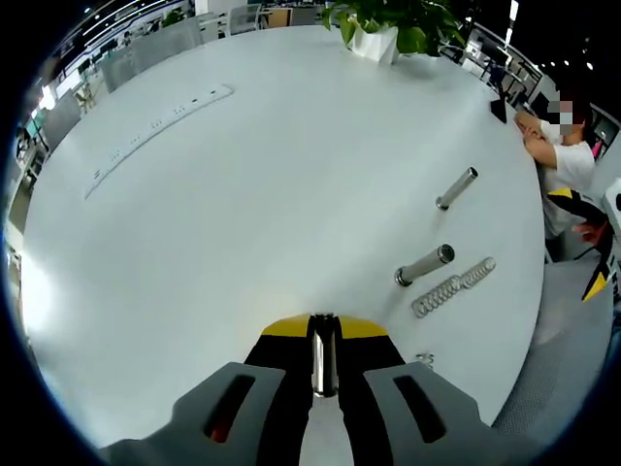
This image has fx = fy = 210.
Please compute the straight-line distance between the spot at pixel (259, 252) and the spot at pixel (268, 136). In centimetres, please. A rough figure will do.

about 14 cm

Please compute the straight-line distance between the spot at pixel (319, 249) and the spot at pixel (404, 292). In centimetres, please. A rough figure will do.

about 8 cm

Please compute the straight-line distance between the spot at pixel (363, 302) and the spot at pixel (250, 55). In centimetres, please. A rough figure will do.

about 57 cm

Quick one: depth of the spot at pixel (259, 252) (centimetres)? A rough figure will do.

about 15 cm

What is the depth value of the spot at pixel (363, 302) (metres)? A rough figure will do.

about 0.14 m

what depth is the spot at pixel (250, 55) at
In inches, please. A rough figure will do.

about 14 in

